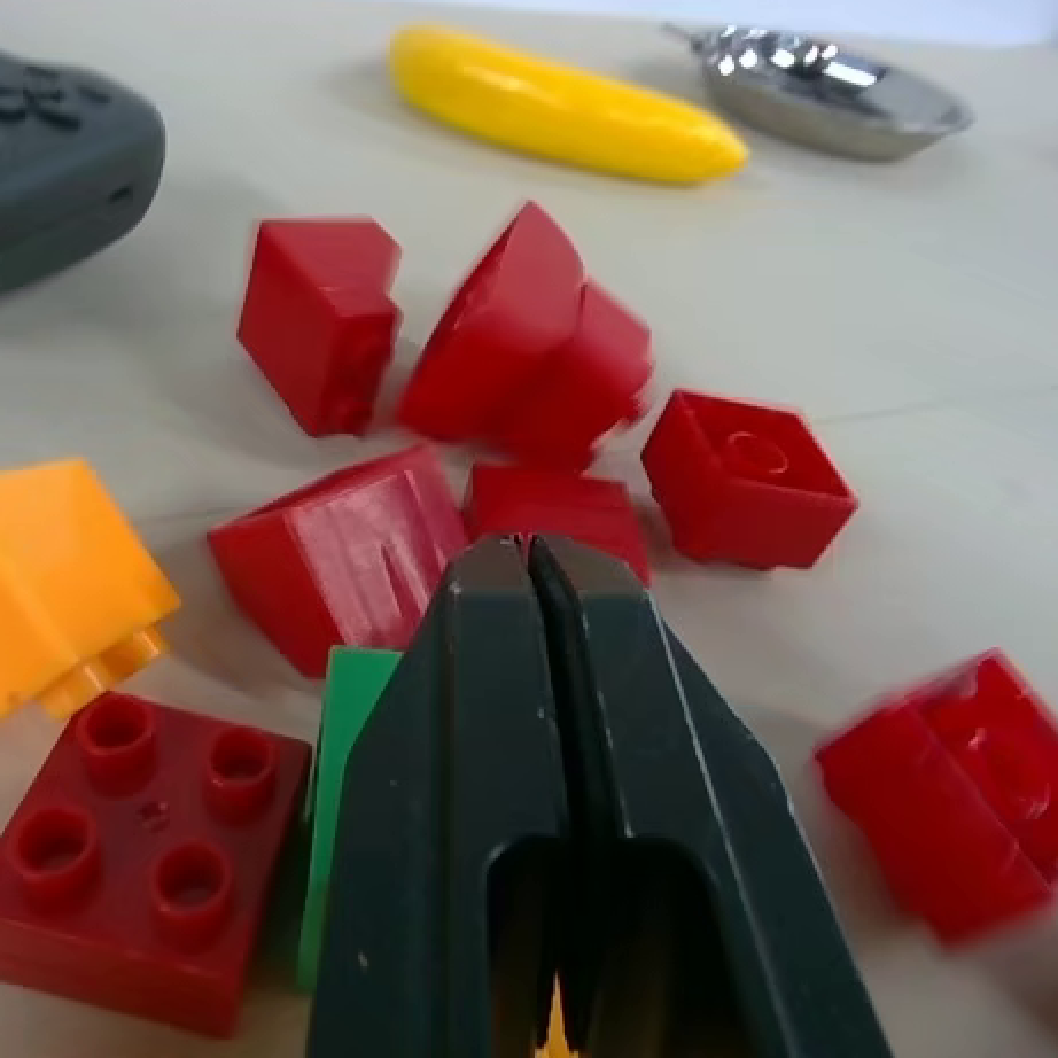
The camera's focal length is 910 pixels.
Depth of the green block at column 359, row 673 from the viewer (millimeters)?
About 113 mm from the camera.
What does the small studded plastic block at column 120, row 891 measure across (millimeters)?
Roughly 29 mm.
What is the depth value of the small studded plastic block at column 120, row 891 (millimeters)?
Looks like 100 mm.
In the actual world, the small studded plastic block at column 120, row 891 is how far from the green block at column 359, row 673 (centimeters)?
About 3.6 cm apart.
